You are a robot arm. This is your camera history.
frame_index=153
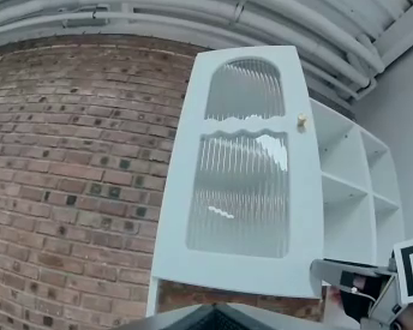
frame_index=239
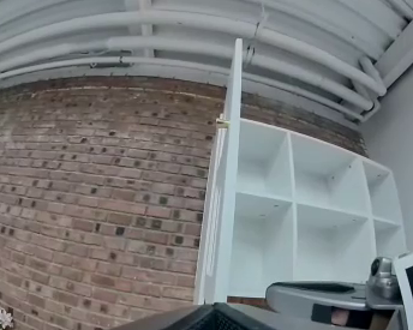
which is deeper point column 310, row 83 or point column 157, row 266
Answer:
Point column 310, row 83
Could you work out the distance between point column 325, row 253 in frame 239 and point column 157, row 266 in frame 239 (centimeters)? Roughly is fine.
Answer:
81 cm
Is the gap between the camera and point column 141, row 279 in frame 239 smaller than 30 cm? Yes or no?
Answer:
No
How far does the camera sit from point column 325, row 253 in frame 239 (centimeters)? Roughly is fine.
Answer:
71 cm
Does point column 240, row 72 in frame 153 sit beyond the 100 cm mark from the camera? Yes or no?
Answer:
No
